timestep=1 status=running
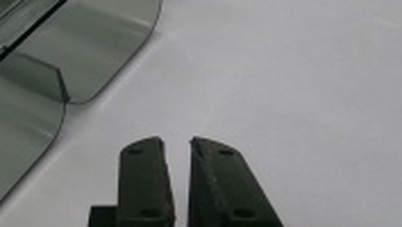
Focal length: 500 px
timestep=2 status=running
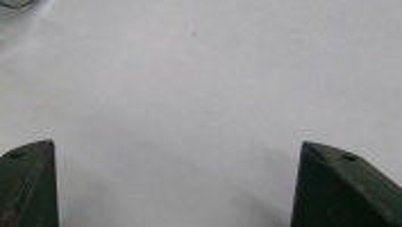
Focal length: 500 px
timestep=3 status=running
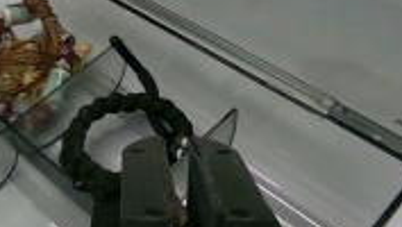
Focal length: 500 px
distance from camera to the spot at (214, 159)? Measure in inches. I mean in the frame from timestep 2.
approximately 4.6 inches

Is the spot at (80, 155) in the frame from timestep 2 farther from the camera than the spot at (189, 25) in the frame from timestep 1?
no

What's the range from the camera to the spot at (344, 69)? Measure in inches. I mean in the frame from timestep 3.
approximately 8.9 inches

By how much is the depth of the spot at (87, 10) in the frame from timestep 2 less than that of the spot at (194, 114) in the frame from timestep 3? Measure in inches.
2.5 inches

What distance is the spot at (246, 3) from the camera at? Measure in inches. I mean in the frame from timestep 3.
approximately 10.0 inches

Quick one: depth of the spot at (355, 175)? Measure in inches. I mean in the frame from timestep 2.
approximately 3.1 inches

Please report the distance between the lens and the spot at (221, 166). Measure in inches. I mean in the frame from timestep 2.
approximately 4.6 inches

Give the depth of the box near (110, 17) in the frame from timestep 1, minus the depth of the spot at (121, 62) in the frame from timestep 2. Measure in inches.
1.2 inches

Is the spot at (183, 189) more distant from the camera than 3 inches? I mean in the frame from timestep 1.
yes

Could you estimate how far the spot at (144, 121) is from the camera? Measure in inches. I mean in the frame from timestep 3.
approximately 8.1 inches

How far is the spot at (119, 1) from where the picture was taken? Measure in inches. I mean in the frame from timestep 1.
approximately 6.4 inches

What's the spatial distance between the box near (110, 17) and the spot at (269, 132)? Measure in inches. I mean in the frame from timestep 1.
approximately 2.5 inches

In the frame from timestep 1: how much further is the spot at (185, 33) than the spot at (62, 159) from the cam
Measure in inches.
approximately 1.6 inches

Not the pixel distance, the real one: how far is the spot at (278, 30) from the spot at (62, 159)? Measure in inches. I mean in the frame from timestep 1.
approximately 3.8 inches

